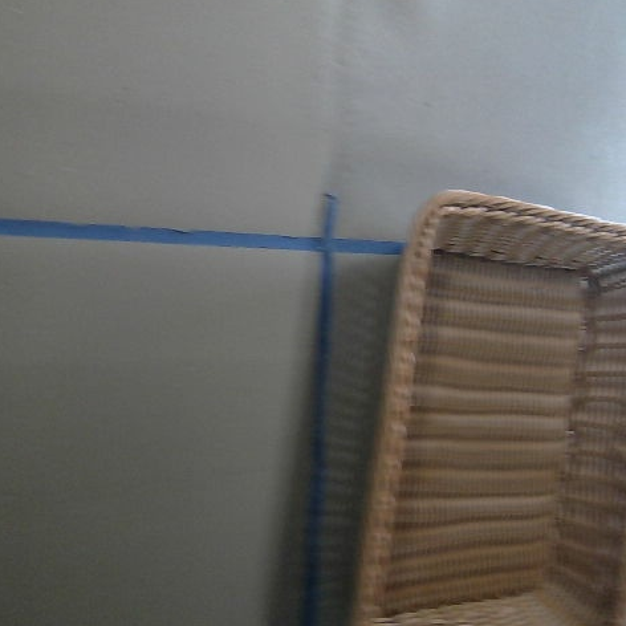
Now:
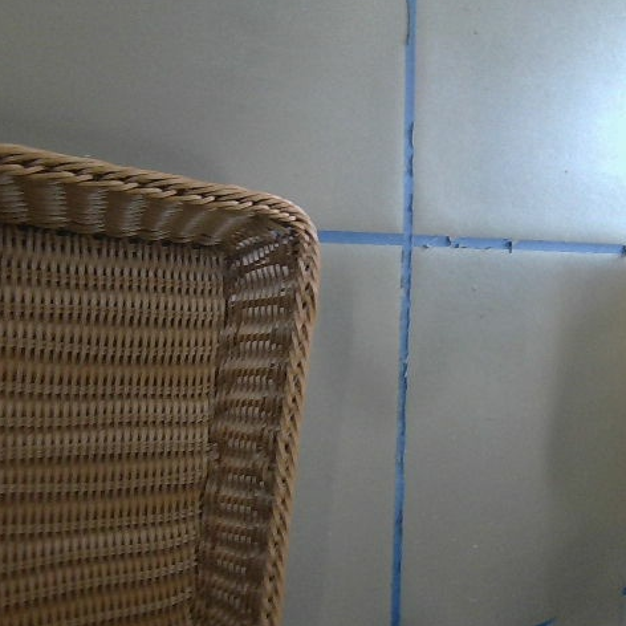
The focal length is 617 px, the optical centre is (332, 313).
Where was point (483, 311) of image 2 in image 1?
out of view
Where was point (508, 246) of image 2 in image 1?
out of view
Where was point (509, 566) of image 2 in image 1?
out of view
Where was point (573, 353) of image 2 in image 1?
out of view
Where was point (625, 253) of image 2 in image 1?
out of view
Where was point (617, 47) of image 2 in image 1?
out of view
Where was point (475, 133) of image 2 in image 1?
out of view
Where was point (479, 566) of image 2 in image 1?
out of view
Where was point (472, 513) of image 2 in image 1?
out of view
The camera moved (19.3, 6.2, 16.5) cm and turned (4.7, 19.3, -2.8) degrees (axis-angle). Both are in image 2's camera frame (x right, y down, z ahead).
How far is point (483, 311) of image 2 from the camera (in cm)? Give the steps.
Same point in image 1: out of view, so can't triangulate
Depth ~ 61.2 cm
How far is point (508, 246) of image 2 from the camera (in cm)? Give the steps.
Same point in image 1: out of view, so can't triangulate
Depth ~ 62.0 cm
